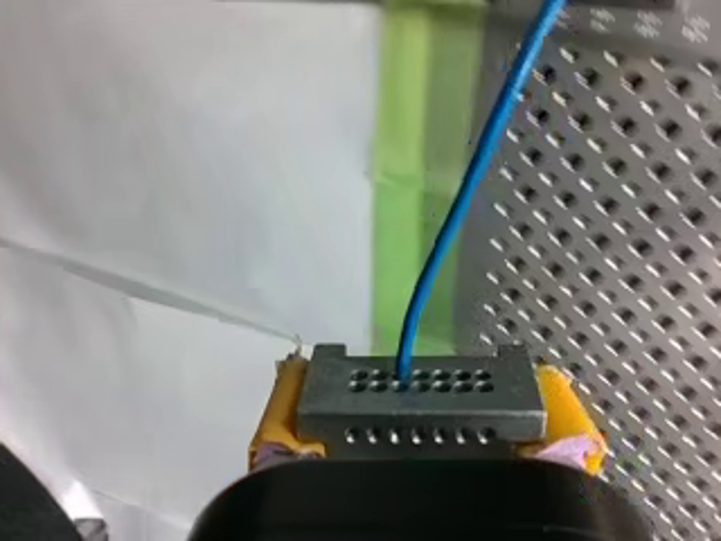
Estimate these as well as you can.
<question>For the log: distance between the perforated desk at (x=719, y=226) and point (x=246, y=68)?</question>
<answer>About 25.5cm, straight-line.</answer>
<question>Is point (x=280, y=352) farther from the camera than the perforated desk at (x=719, y=226), or is it the other way around?</question>
<answer>Farther: point (x=280, y=352)</answer>
<question>So how far away from us is point (x=620, y=50) in this picture?</question>
<answer>About 29.9cm from the camera.</answer>
<question>Estimate the true distance between point (x=30, y=82) and point (x=429, y=309).</question>
<answer>About 28.1cm apart.</answer>
<question>Find the depth of point (x=30, y=82).</question>
<answer>43.7cm, roughly.</answer>
<question>How far does the camera sit from point (x=339, y=118)?</question>
<answer>Close to 36.5cm.</answer>
